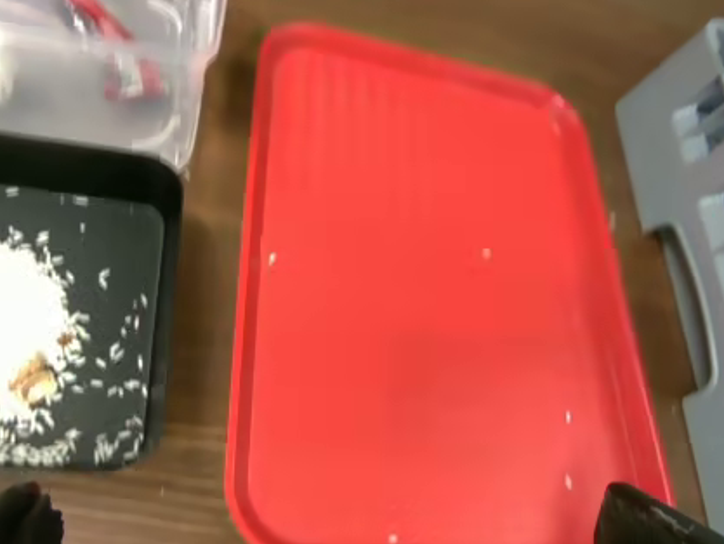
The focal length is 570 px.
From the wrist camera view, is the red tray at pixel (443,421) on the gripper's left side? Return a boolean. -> False
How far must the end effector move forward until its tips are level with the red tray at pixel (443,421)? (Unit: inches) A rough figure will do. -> 9
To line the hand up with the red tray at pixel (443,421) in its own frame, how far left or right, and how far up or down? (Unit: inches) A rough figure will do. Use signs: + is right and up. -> 3, -6
